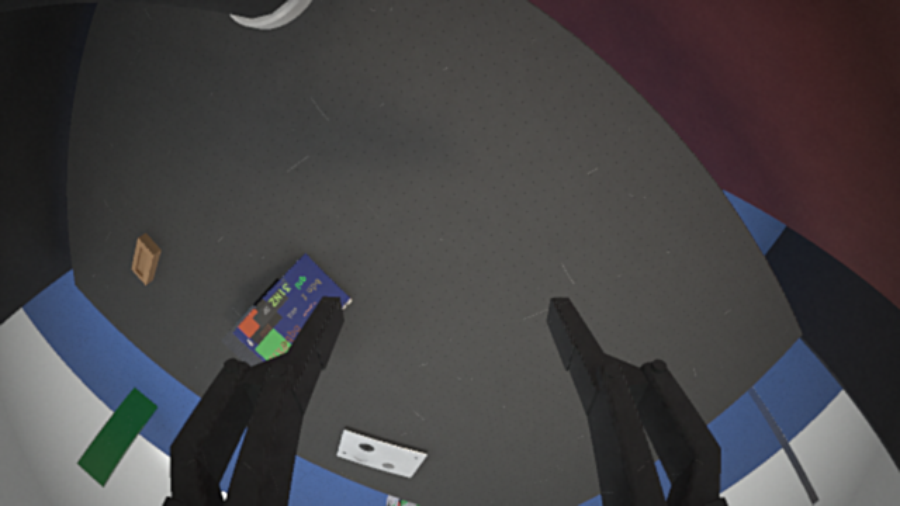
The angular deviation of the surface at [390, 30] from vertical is 90°.
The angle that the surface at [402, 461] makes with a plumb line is 90°.
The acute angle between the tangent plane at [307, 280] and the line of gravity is 43°.
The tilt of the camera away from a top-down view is 26°.
